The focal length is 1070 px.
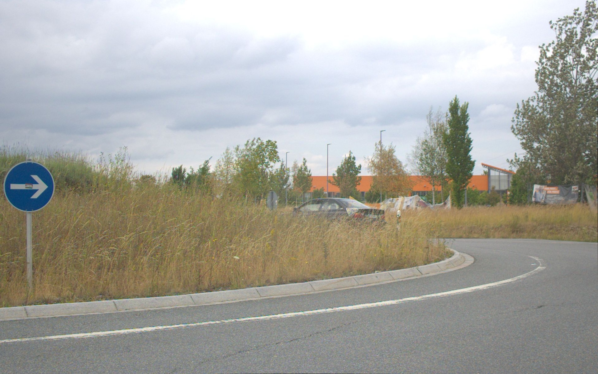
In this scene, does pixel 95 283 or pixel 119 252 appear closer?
pixel 95 283

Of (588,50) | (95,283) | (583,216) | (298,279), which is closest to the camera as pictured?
(95,283)

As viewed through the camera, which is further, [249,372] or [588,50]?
[588,50]

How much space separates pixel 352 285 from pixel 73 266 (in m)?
3.74

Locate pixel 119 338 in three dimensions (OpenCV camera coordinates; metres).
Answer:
(-1.60, 1.39, 9.62)

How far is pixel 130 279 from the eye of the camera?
12.4 metres

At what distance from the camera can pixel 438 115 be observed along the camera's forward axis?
255 ft

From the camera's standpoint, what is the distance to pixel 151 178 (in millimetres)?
22407

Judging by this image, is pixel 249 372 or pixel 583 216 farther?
pixel 583 216

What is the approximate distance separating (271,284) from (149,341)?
4.17 meters

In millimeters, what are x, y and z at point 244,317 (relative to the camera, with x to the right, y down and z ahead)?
(-547, 1389, 11092)

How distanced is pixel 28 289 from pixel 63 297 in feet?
1.37

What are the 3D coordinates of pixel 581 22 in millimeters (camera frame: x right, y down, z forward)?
(13761, -7710, 51704)

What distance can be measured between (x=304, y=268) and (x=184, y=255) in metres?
2.18

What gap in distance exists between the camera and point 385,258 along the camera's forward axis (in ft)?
54.3

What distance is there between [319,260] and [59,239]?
12.3ft

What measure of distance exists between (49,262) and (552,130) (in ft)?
133

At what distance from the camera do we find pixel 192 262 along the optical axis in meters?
13.7

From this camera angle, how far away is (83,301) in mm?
11780

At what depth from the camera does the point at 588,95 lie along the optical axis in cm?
5092

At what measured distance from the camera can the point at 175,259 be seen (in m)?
14.7

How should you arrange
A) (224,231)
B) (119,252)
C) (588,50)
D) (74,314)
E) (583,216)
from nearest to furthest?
(74,314) → (119,252) → (224,231) → (583,216) → (588,50)

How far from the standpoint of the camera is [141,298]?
1217 cm
